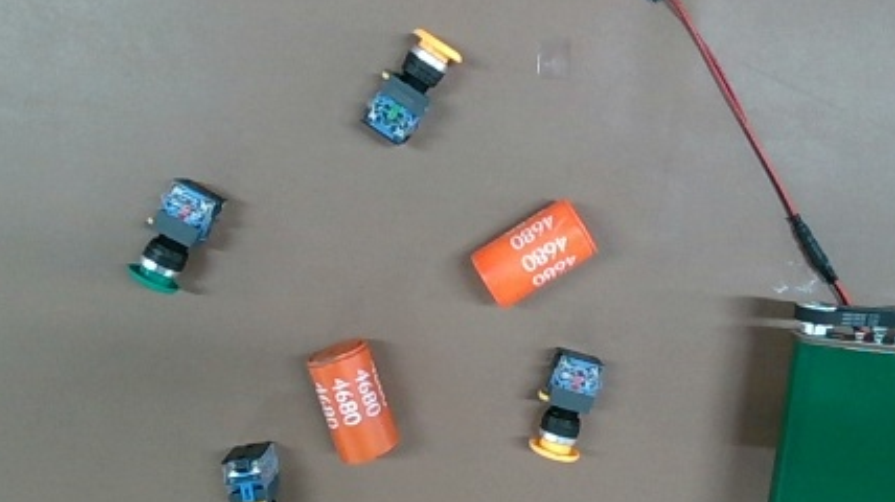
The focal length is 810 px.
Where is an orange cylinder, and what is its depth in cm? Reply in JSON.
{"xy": [548, 245], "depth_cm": 56.7}
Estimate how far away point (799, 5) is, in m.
0.597
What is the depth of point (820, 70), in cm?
60.3
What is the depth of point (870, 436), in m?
0.565
